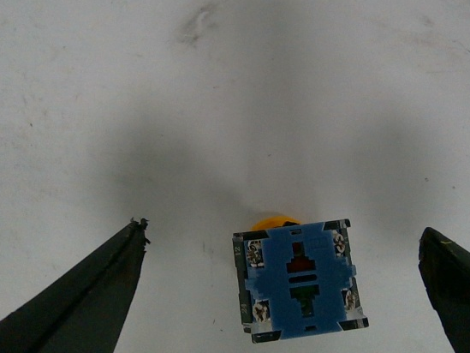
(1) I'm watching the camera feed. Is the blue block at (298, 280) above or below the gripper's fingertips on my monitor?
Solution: below
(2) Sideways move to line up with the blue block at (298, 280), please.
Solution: right 0.6 cm
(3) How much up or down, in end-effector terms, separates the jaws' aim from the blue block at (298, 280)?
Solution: down 1.2 cm
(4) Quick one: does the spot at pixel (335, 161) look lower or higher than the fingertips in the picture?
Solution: higher
